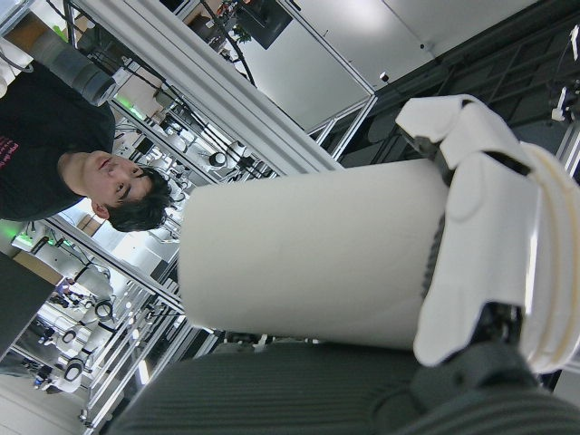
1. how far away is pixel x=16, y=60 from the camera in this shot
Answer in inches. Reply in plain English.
Somewhere near 36.2 inches.
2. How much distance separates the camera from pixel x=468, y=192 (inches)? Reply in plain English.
Pixel x=468, y=192 sits about 3.5 inches away.
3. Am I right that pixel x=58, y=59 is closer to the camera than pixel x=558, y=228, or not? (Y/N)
N
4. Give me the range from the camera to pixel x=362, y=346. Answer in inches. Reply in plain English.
Somewhere near 4.8 inches.
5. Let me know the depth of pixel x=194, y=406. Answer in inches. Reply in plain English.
The depth is 3.4 inches.
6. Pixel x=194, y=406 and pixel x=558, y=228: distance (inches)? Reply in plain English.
Roughly 3.5 inches in a straight line.
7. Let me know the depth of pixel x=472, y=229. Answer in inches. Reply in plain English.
3.3 inches or so.
